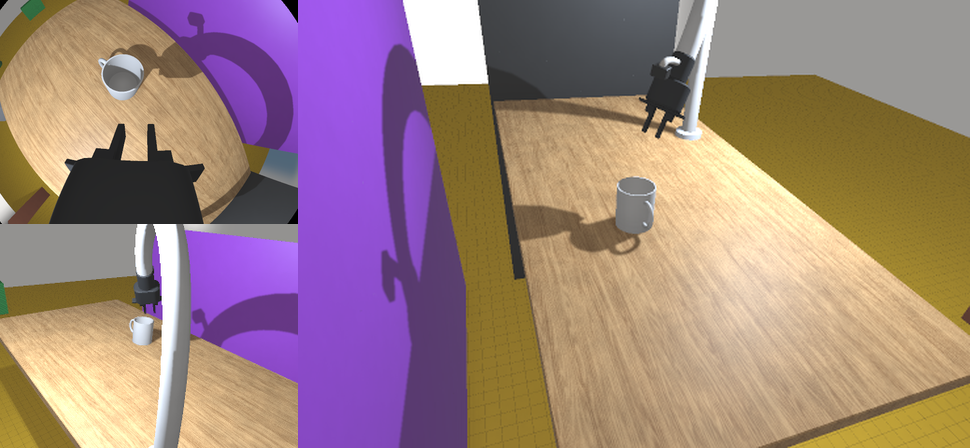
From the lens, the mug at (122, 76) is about 30.4 centimeters away.
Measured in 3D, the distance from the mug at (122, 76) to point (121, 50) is 9.4 centimeters.
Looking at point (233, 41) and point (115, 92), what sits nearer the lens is point (115, 92).
